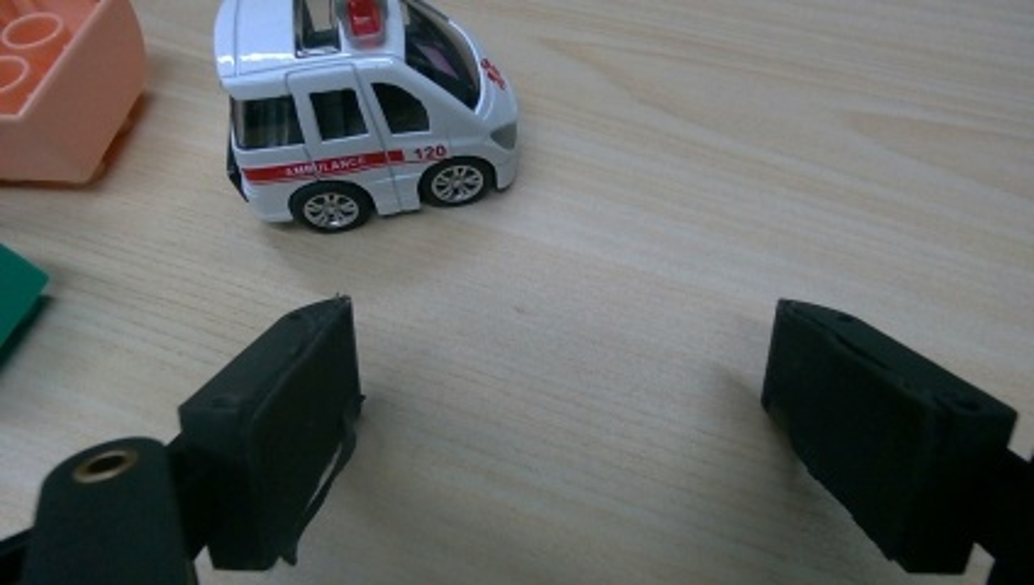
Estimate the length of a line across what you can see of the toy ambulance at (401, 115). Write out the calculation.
Actual size ≈ 5.7 cm
Endpoints: (230, 115), (515, 115)
Size in pixels = 515 − 230 = 285 px
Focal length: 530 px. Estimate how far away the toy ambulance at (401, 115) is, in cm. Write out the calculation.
Distance = focal length × actual size ÷ size in pixels = 530 × 5.7 ÷ 285 = 10.6 cm
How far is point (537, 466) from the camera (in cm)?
9.7
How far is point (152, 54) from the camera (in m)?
0.155
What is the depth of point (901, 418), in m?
0.061
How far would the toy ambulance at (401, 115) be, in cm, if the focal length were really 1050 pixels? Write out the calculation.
Distance = focal length × actual size ÷ size in pixels = 1050 × 5.7 ÷ 285 = 21.0 cm
